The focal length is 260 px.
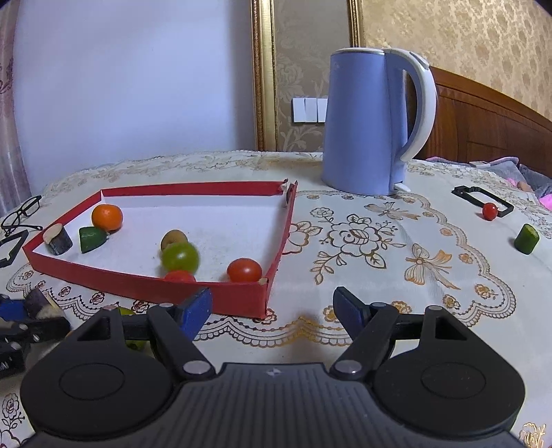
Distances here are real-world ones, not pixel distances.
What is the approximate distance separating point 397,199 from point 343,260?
0.191 meters

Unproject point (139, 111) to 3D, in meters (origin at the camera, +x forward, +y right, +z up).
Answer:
(0.833, -0.523, 0.462)

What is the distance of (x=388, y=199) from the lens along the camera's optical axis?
1.185 feet

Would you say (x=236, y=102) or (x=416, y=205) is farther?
(x=236, y=102)

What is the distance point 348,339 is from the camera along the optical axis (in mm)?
157

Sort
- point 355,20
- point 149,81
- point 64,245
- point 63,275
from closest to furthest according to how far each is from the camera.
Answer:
point 63,275 → point 64,245 → point 355,20 → point 149,81

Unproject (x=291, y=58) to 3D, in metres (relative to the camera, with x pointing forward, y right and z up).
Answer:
(0.735, 0.058, 0.582)

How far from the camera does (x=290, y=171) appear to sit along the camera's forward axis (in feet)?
1.585

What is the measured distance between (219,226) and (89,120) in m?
0.988

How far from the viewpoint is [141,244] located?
26.6 centimetres

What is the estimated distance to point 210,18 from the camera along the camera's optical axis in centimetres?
69.7

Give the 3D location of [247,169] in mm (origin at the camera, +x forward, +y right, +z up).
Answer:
(503, -53, 121)

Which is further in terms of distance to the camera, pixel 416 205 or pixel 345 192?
pixel 345 192

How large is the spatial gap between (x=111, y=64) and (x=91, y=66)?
10.6 centimetres

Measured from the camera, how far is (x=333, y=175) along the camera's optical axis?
0.398m

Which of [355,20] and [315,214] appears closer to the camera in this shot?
[315,214]

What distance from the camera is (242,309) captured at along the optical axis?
6.80 inches

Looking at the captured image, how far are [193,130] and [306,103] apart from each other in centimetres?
42.9

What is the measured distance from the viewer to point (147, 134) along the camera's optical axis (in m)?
0.878

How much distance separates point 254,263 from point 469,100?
121.6 cm

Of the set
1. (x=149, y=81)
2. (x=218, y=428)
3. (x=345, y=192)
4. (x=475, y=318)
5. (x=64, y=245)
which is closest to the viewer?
(x=218, y=428)

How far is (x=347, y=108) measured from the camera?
1.100 ft

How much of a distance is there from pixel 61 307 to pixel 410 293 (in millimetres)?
316
